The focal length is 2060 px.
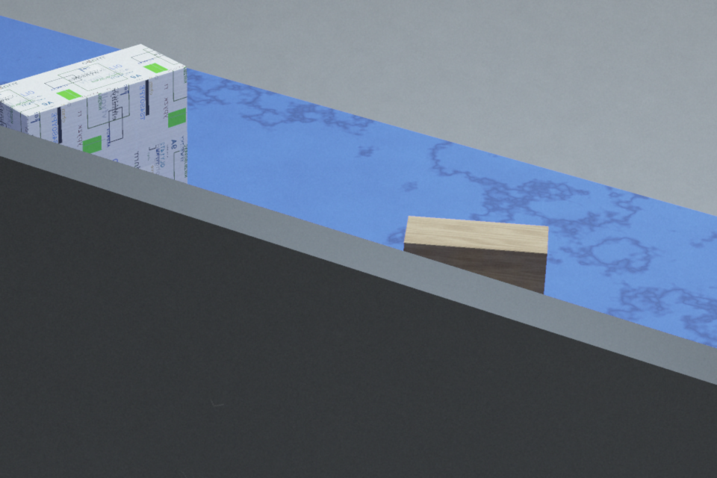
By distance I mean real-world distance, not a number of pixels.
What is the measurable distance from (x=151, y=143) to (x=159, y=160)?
0.020m

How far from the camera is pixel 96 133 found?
1.638m

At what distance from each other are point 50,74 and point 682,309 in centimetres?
55.6

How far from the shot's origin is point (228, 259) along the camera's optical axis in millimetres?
698

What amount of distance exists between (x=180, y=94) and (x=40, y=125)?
138 millimetres

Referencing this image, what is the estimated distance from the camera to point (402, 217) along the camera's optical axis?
1856 mm

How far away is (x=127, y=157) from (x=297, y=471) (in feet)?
3.200

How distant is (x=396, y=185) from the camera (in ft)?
6.279

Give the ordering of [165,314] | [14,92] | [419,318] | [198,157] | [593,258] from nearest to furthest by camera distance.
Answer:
[419,318] < [165,314] < [14,92] < [593,258] < [198,157]

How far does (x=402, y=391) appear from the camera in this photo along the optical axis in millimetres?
680

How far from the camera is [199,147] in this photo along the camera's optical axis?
1973 millimetres

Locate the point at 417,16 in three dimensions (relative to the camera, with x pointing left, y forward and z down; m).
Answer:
(-0.130, 4.568, -0.494)

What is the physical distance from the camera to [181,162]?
171.3 cm

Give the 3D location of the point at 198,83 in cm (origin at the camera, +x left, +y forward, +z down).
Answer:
(16.4, 210.8, -15.9)

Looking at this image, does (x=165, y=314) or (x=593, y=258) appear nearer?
(x=165, y=314)

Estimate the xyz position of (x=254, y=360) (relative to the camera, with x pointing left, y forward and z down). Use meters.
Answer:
(0.036, 0.710, 0.042)

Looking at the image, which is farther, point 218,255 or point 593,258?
point 593,258

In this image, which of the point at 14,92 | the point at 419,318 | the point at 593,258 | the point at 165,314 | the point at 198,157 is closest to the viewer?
the point at 419,318

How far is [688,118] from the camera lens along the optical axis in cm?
412.4

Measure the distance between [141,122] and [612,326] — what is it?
3.483 ft

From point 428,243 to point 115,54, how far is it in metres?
0.576

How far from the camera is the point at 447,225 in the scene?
47.82 inches

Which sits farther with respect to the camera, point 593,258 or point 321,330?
point 593,258
